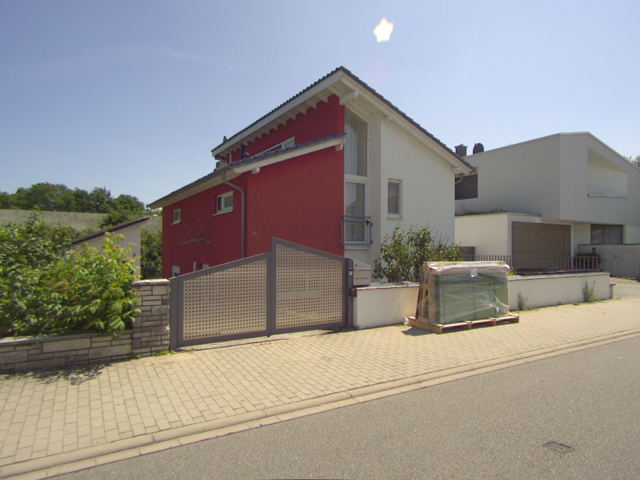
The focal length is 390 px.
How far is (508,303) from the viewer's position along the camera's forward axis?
9925 millimetres

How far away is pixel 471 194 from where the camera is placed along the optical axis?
79.4ft

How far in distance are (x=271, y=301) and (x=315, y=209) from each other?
5.90 meters

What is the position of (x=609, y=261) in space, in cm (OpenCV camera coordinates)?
(1490, 108, 2073)

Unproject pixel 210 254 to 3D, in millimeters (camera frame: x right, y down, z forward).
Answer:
(-3739, 458, 13282)

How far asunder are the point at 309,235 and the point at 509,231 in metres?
11.4

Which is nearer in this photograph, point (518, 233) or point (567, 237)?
point (518, 233)

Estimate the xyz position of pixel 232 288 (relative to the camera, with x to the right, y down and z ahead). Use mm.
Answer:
(-1380, 726, 6107)

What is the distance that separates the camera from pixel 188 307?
18.6 feet

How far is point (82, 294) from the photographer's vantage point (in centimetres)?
516

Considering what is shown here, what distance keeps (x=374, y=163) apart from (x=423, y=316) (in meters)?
6.74

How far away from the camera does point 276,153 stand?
1077 centimetres

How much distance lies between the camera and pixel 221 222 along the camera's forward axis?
12.4 m

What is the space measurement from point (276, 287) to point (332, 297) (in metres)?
1.12

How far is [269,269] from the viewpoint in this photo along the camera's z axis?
6.40 metres

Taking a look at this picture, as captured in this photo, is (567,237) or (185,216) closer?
(185,216)

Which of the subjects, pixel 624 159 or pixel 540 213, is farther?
pixel 624 159

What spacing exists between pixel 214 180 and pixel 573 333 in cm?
990

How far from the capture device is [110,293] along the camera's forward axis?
4965 millimetres

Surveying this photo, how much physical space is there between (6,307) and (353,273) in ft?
17.0

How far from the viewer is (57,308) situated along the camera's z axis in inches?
190

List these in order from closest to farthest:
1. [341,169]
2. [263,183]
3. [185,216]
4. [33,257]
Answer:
1. [33,257]
2. [263,183]
3. [341,169]
4. [185,216]

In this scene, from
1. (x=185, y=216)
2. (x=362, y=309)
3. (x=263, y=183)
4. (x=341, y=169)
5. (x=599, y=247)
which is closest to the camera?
(x=362, y=309)
